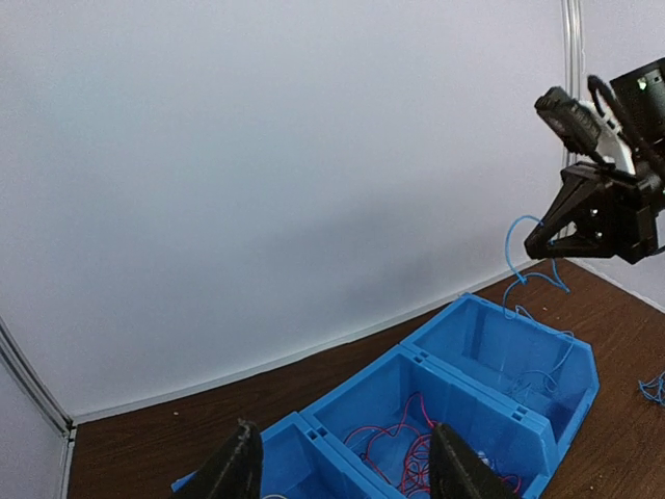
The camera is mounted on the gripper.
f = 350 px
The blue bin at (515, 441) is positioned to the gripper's right.
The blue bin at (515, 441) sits three hundred millimetres from the camera.
